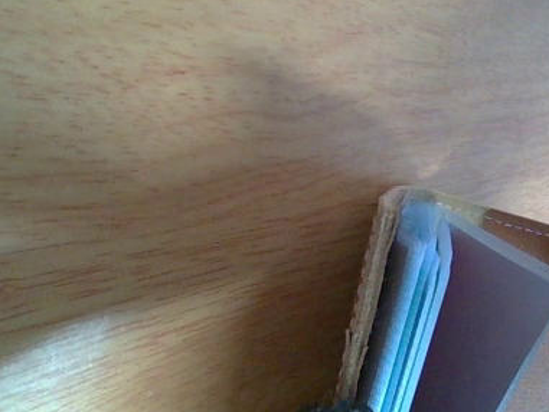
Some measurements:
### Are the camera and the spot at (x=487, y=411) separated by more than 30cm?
No.

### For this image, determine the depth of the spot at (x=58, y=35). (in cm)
About 8.7cm.

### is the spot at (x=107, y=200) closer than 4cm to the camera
No.

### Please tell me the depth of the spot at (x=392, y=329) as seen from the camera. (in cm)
About 10.2cm.

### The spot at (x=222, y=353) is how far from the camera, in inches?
About 5.0in.

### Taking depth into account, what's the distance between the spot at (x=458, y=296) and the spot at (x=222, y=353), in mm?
About 55mm.

